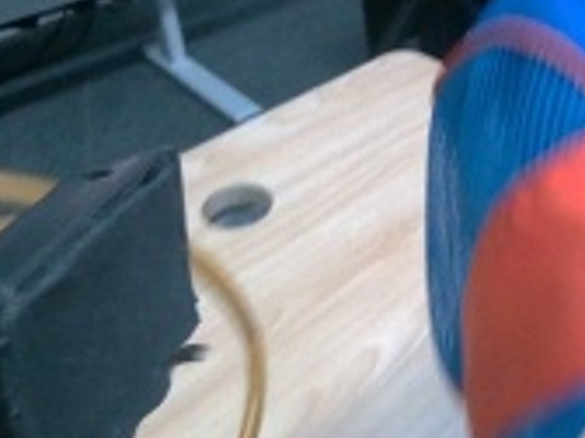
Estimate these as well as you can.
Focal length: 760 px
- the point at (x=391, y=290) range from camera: 0.5 m
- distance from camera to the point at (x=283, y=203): 0.6 m
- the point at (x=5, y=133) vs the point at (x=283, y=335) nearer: the point at (x=283, y=335)
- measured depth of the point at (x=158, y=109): 1.9 m
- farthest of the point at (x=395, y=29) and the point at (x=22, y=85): the point at (x=22, y=85)
